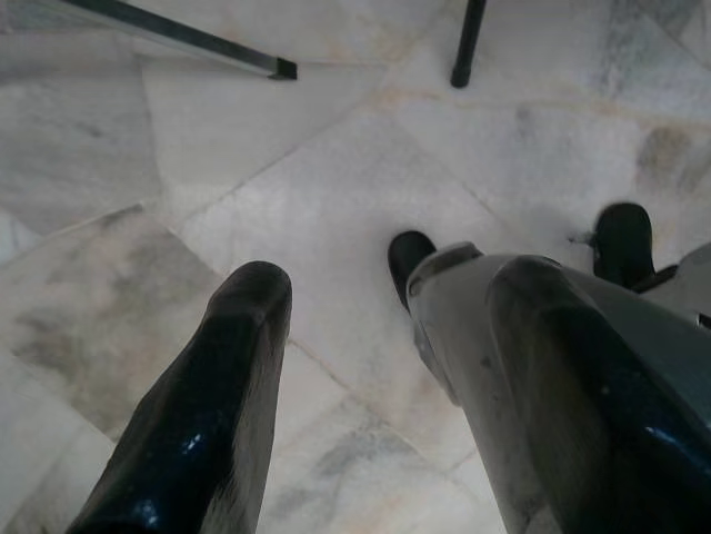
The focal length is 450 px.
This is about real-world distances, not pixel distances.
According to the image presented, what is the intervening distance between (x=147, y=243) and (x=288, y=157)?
0.698 feet

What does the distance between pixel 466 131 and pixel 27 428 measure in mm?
690

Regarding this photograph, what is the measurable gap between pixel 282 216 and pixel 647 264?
44.8 centimetres

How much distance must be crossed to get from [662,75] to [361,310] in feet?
1.55

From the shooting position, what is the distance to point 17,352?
1.899ft

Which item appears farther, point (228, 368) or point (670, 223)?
point (670, 223)

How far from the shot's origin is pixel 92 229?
1.859 feet

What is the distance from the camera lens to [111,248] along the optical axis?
1.867ft

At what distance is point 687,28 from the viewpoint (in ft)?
1.77

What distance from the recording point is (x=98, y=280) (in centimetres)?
57.2

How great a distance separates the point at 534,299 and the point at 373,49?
21.17 inches

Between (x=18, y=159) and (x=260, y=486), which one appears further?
(x=18, y=159)

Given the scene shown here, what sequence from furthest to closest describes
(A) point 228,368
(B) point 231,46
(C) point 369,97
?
(C) point 369,97 > (B) point 231,46 > (A) point 228,368

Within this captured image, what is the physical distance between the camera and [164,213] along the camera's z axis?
0.57 meters

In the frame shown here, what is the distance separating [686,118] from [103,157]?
72.7cm

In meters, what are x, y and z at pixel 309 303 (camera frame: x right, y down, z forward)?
(-0.062, 0.047, 0.577)

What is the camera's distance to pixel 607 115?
1.797 ft

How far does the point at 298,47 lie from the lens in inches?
21.49

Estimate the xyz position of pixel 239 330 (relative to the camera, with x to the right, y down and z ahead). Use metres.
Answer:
(-0.018, 0.010, 0.068)

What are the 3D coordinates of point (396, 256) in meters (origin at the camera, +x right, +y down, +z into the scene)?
(0.048, -0.013, 0.552)

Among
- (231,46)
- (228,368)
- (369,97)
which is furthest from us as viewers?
(369,97)

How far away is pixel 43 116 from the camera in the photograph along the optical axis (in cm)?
55.0
